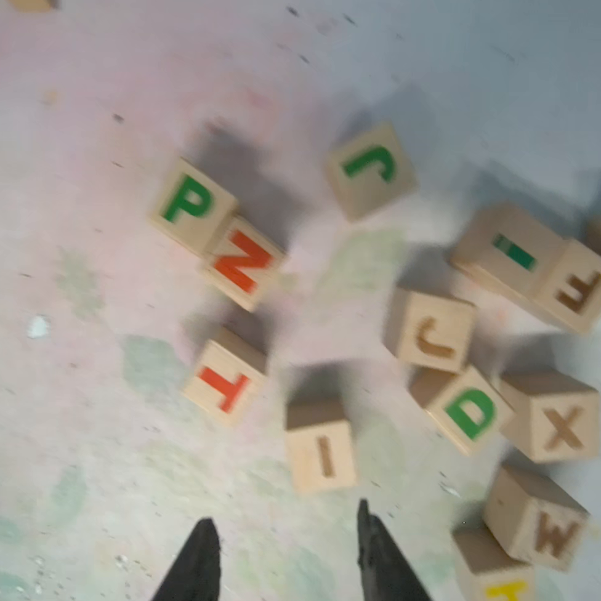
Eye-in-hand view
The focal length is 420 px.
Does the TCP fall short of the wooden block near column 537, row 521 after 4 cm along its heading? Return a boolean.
True
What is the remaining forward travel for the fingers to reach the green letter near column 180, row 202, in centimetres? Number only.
11.1
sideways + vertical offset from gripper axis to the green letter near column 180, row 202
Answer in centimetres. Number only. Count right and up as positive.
(-4.2, 4.1)
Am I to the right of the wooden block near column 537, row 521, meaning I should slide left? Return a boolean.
False
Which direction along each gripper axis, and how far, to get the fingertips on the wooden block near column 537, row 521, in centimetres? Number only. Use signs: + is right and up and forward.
(11.9, -8.4, 6.5)
